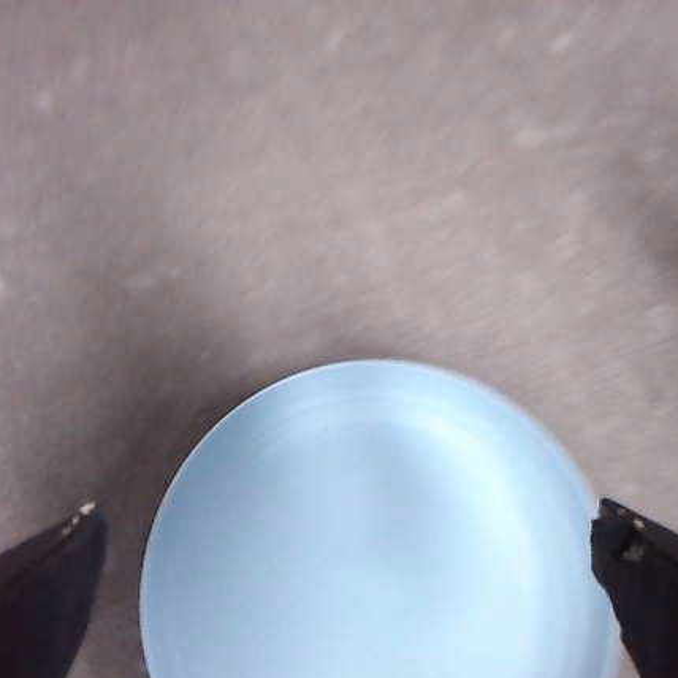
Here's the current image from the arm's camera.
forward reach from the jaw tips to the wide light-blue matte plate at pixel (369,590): 152 millimeters
